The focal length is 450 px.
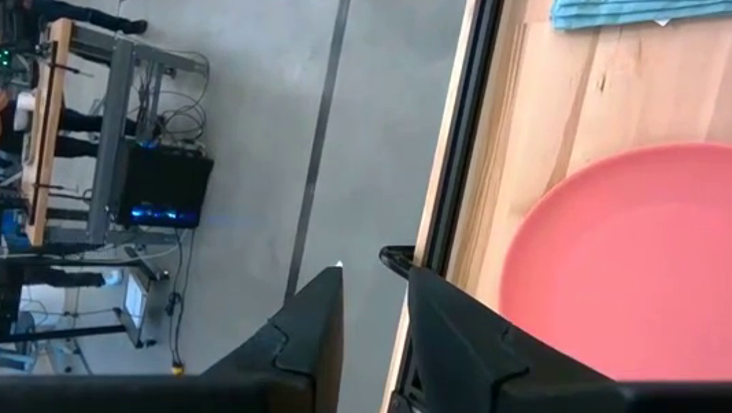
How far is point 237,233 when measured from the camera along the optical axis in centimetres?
246.0

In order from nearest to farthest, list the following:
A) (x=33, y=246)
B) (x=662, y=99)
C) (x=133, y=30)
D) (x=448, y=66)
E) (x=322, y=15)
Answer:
(x=662, y=99) → (x=448, y=66) → (x=322, y=15) → (x=33, y=246) → (x=133, y=30)

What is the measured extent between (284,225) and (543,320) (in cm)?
184.4

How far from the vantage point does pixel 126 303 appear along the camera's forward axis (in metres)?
3.20

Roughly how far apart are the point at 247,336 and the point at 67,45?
1851 millimetres

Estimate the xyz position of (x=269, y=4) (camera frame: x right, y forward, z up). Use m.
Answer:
(-0.532, 2.415, 1.104)

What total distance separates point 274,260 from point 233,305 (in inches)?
18.49

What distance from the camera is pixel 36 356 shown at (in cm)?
453.7

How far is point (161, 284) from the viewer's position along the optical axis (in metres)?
3.07

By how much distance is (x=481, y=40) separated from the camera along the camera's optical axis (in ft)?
1.45

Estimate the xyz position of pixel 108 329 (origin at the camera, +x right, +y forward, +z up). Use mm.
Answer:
(-1897, 3138, -911)

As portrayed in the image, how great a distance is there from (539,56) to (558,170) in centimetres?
10.8

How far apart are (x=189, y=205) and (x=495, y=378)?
9.494 ft

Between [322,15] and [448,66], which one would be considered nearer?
[448,66]

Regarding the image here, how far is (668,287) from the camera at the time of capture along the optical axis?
0.33 m

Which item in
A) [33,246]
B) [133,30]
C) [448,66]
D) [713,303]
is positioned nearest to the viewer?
[713,303]

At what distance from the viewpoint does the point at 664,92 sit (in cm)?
34.4

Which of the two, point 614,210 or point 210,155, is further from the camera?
point 210,155

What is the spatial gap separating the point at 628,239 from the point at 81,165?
11.628 ft

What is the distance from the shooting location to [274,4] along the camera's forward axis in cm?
238.1

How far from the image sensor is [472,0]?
1.493ft

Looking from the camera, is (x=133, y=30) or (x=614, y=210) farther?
(x=133, y=30)

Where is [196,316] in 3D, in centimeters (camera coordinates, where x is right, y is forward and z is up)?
(-107.2, 273.3, -69.4)
